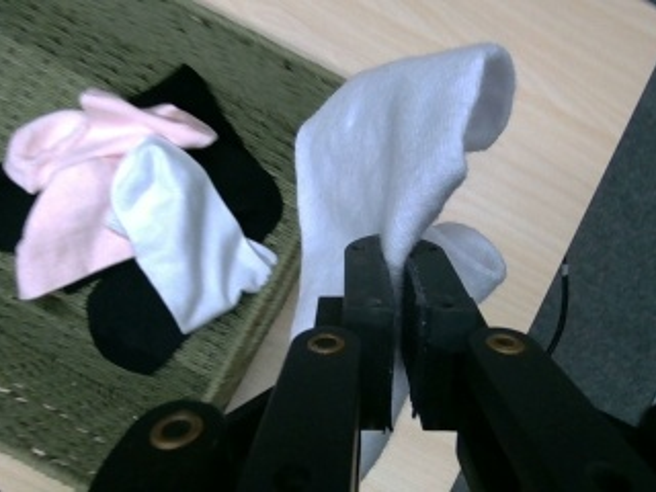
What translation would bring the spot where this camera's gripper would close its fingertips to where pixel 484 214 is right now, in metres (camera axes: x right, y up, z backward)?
(0.114, 0.032, -0.247)

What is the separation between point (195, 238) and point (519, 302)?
25.6cm

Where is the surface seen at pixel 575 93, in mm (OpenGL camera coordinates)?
(209, 129, -364)

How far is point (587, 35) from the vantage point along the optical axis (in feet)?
1.203

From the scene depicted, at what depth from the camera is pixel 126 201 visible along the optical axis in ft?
1.058

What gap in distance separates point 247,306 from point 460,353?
0.948 ft

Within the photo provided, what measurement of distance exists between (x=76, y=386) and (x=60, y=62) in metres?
0.255

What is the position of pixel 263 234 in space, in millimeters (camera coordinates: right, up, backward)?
(-50, 9, -351)

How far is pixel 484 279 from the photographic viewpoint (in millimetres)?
144

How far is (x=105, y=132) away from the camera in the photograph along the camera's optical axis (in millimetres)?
340

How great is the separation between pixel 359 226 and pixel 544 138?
301 millimetres

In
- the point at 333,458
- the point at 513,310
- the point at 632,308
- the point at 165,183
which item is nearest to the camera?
the point at 333,458

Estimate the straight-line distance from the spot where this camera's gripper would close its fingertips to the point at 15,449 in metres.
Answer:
0.244

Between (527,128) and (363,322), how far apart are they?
0.346 m

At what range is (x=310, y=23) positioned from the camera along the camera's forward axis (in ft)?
1.223

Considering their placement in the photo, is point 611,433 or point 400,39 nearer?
point 611,433

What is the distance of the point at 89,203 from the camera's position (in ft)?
1.073

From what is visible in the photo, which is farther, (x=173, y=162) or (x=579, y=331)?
(x=579, y=331)

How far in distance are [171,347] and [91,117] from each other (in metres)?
0.181

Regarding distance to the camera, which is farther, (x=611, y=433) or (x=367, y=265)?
(x=367, y=265)

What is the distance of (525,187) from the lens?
36.0 centimetres

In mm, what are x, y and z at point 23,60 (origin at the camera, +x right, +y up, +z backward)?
(-244, 149, -369)

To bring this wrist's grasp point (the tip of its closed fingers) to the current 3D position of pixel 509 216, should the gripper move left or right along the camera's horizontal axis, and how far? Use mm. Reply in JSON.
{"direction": "right", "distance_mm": 134}

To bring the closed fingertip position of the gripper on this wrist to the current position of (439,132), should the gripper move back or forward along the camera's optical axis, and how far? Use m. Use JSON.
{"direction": "back", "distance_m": 0.021}

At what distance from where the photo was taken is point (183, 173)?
1.047ft

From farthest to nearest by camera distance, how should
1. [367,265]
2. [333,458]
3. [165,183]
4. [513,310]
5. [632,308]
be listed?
[632,308] → [513,310] → [165,183] → [367,265] → [333,458]

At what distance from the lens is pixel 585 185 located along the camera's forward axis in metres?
0.359
